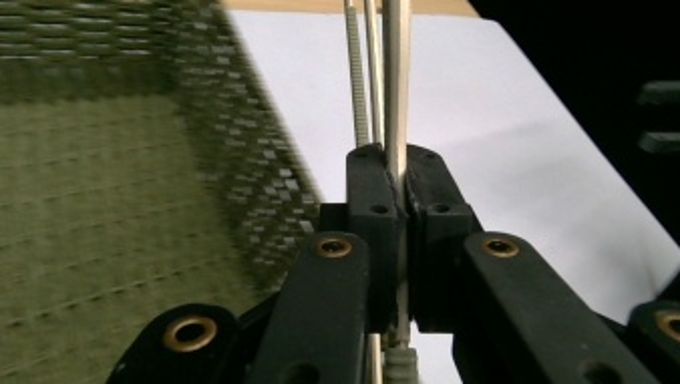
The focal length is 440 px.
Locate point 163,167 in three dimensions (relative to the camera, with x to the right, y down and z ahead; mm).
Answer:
(-130, -18, 328)

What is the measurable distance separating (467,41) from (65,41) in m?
0.55

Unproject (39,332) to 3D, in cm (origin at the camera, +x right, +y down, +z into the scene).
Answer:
(-16.4, 7.7, 24.5)

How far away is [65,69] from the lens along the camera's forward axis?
1.090 ft

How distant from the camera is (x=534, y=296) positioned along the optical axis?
6.3 cm

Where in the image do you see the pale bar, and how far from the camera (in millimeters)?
(397, 63), 91 millimeters

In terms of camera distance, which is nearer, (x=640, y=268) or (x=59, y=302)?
(x=59, y=302)

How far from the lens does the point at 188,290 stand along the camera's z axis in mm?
291

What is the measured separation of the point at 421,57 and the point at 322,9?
14.5 cm

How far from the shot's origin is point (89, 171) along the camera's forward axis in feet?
0.99

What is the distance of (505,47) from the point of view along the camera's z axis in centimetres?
73.1

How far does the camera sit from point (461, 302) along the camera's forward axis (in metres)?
0.08

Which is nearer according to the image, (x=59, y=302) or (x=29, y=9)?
(x=59, y=302)

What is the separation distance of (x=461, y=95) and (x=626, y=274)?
317 millimetres

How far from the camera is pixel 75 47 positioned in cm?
32.8

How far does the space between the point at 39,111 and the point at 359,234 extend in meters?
0.31

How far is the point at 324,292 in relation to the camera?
0.217 ft
